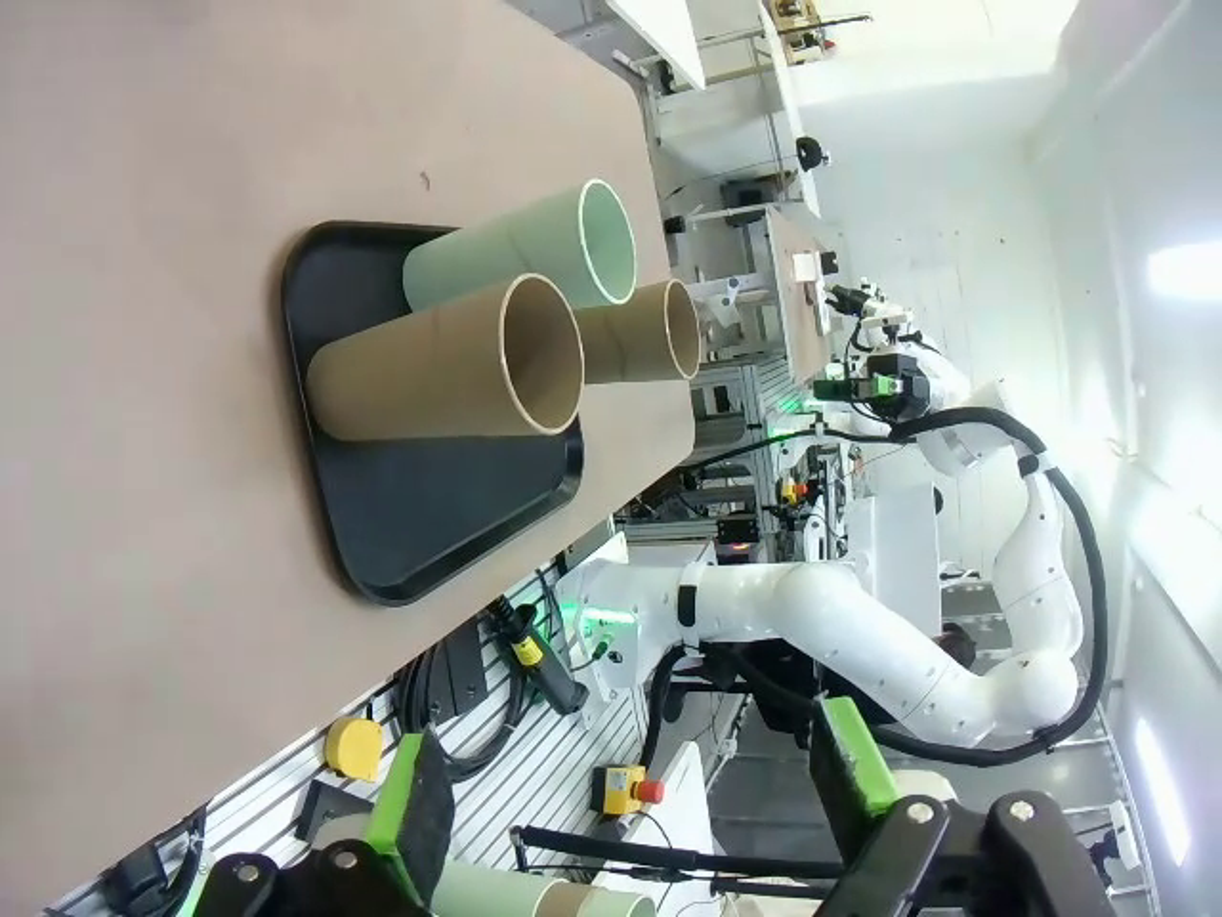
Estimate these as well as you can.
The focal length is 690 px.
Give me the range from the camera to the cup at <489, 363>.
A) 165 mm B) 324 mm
B

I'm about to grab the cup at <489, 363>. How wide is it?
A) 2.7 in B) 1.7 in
A

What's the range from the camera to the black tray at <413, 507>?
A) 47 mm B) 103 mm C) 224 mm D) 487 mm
D

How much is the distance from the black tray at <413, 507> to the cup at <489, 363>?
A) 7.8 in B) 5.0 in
A

